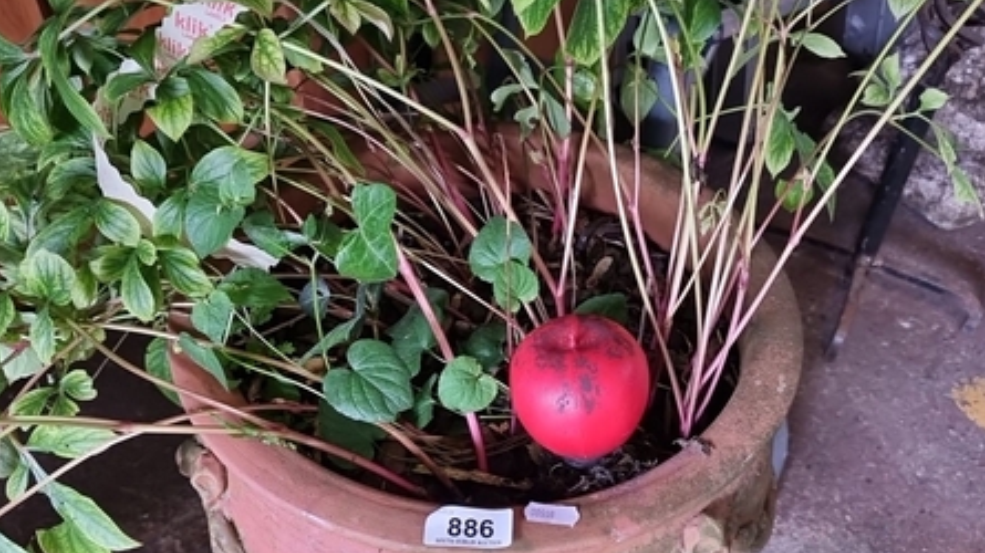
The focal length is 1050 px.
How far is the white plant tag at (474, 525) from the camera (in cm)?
71.3
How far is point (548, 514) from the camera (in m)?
0.720
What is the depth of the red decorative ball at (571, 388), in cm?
72.3
